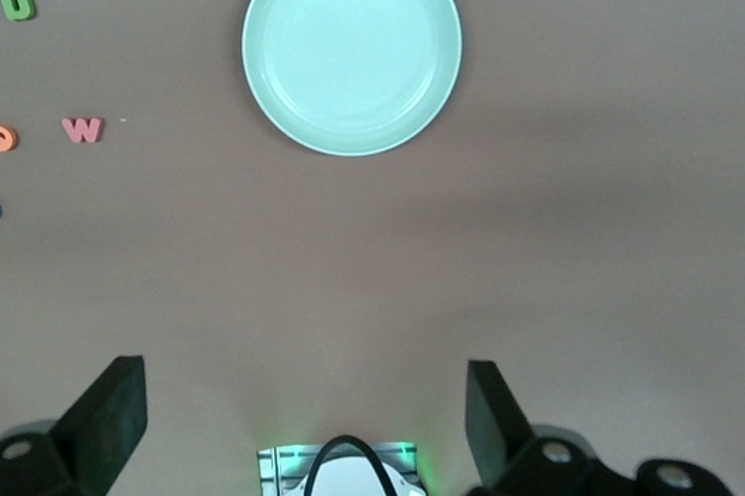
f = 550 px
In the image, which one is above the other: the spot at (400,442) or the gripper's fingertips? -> the gripper's fingertips
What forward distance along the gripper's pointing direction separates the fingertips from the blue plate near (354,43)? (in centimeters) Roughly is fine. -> 37
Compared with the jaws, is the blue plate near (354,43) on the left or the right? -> right
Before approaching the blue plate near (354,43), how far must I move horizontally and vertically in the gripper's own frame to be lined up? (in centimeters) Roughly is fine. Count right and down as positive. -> 2, -14
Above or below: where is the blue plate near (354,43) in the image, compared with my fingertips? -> above
